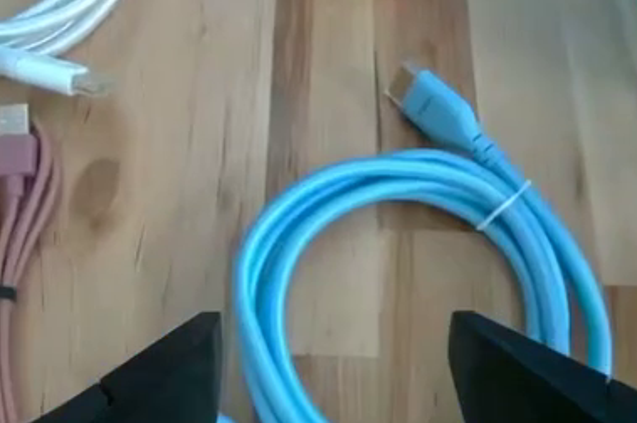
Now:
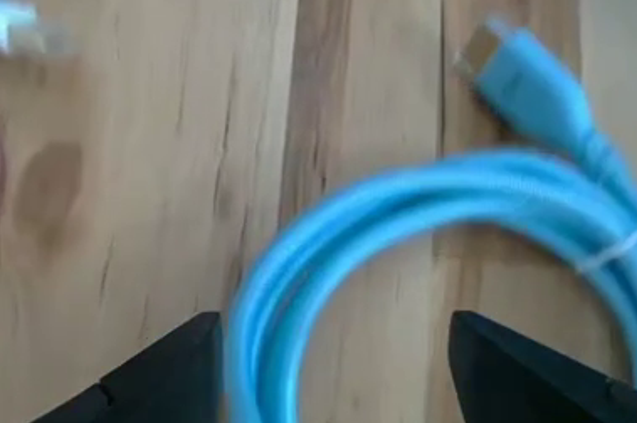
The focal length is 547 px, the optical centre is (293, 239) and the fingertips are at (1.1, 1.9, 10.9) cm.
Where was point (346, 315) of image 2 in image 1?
[316, 271]
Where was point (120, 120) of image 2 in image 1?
[146, 141]
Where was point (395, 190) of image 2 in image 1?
[346, 174]
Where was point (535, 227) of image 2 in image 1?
[446, 200]
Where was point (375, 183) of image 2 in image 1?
[331, 170]
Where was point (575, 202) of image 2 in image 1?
[471, 181]
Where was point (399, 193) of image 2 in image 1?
[348, 176]
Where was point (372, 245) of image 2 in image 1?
[331, 213]
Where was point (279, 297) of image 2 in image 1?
[267, 256]
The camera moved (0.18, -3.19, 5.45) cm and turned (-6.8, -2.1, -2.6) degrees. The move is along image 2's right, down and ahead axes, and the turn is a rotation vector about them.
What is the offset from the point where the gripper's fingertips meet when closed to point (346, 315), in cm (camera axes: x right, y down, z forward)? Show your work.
Match in image 1: (316, 271)
Lens distortion: small
With the camera's turn undone = (316, 271) rotated by (6.8, 2.1, 2.6) degrees = (336, 207)
Shift in y = 207 - 315 = -108 px
Pixels from centre = 207 - 239 = -32 px
Depth = (focal length × move down - pixels from centre × move ahead) / shift = (547 × (-3.19) - (-32) × 5.45) / (-108) = (-1744.93 - (-174.4)) / (-108) = -1570.53 / (-108) = 14.5 cm
Right of the camera = (x - centre x) × depth / focal length = (346 - 293) × 14.5 / 547 = 1.4 cm
Down from the camera = (y - centre y) × depth / focal length = (315 - 239) × 14.5 / 547 = 2.0 cm
Offset = (right, down, depth) - fingertips = (1.4, 2.0, 14.5) - (1.1, 1.9, 10.9) = (0.3, 0.1, 3.6) cm
Between the fingers? no
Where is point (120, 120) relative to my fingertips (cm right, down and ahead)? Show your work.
Match in image 1: (146, 141)
Lens distortion: small
With the camera's turn undone = (146, 141) rotated by (6.8, 2.1, 2.6) degrees = (169, 67)
Shift in y = 67 - 120 = -53 px
Pixels from centre = 67 - 239 = -172 px
Depth = (focal length × move down - pixels from centre × move ahead) / shift = (547 × (-3.19) - (-172) × 5.45) / (-53) = (-1744.93 - (-937.4)) / (-53) = -807.53 / (-53) = 15.2 cm
Right of the camera = (x - centre x) × depth / focal length = (120 - 293) × 15.2 / 547 = -4.8 cm
Down from the camera = (y - centre y) × depth / focal length = (120 - 239) × 15.2 / 547 = -3.3 cm
Offset = (right, down, depth) - fingertips = (-4.8, -3.3, 15.2) - (1.1, 1.9, 10.9) = (-5.9, -5.2, 4.3) cm
Between the fingers? no
